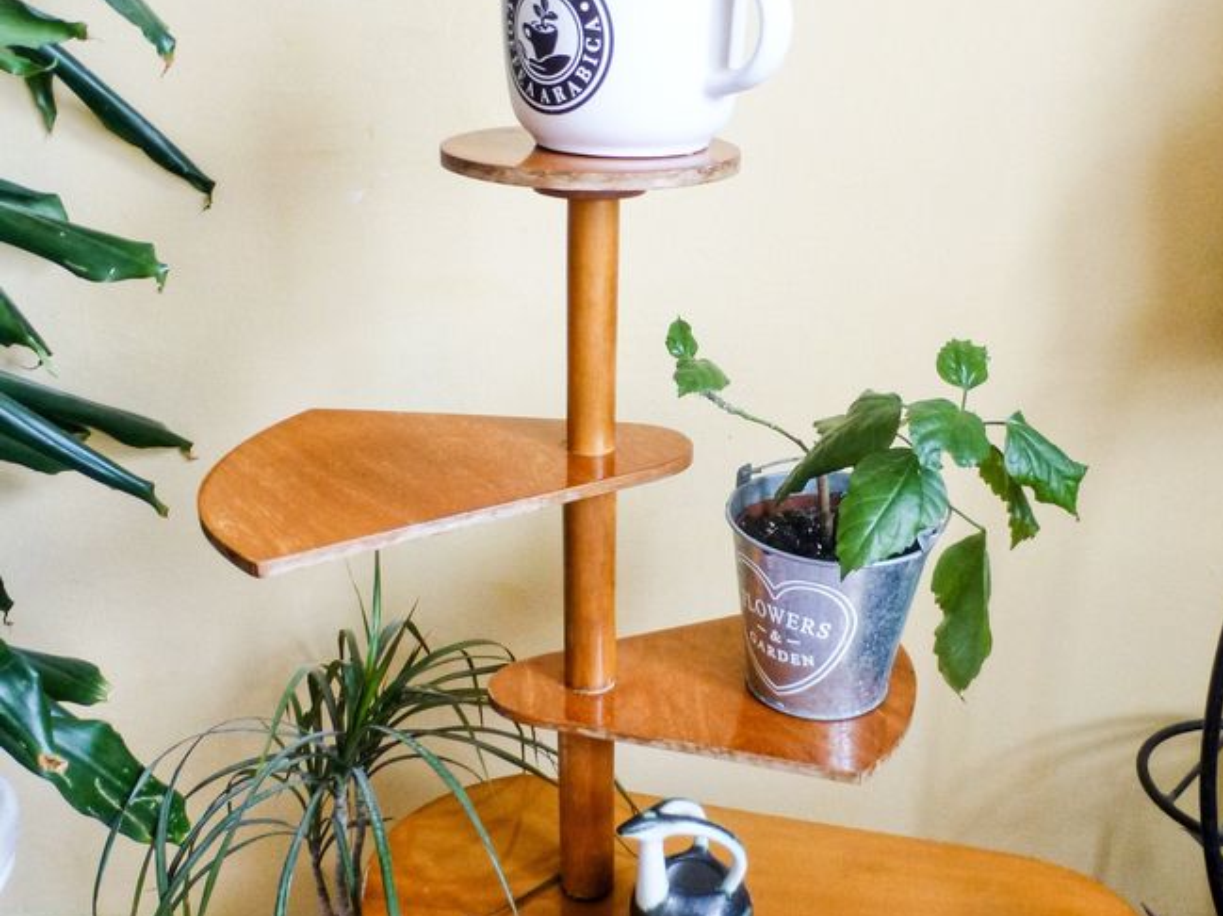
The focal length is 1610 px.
From the lens, the point at (x=492, y=877) is about 1.17 m away.
The tiered wooden plant stand at (x=690, y=696) has a depth from the camera of 1.08 m.
The picture puts the galvanized metal bucket at (x=816, y=613) at a depth of 1.01 m.
The vector from the tiered wooden plant stand at (x=690, y=696) to the galvanized metal bucket at (x=816, y=613) has a length of 0.12 m.
